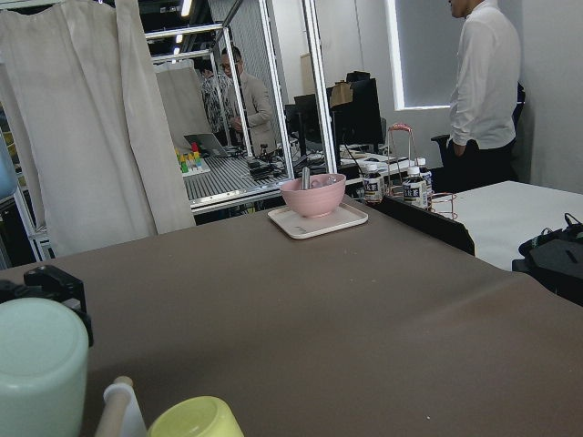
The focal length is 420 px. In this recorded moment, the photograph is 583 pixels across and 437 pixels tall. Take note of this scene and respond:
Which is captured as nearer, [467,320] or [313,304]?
[467,320]

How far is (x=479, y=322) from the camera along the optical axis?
56.9 centimetres

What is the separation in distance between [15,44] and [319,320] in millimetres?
1624

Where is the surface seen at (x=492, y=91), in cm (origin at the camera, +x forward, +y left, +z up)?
(197.6, -93.8, 59.1)

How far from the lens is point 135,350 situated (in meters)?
0.646

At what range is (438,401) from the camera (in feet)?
1.491

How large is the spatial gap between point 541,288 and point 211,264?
614mm

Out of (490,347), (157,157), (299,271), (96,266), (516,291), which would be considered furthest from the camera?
(157,157)

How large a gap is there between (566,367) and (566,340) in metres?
0.052

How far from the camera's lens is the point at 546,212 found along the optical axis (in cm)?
112.3

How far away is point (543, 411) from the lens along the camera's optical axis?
1.375ft

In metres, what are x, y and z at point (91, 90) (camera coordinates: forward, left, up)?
(1.640, 0.784, 0.494)

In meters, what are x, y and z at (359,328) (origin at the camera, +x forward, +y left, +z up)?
(0.604, -0.096, -0.159)

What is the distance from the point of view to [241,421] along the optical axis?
476 millimetres

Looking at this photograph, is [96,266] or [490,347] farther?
[96,266]

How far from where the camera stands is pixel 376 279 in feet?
2.380

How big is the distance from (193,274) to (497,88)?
5.763ft

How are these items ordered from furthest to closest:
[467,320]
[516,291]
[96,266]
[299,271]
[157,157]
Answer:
[157,157] > [96,266] > [299,271] > [516,291] > [467,320]

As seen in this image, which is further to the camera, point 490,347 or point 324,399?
point 490,347

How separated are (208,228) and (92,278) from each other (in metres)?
0.312

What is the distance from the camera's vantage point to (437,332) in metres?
0.564

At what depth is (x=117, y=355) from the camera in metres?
0.641

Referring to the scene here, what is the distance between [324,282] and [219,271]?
0.779 feet
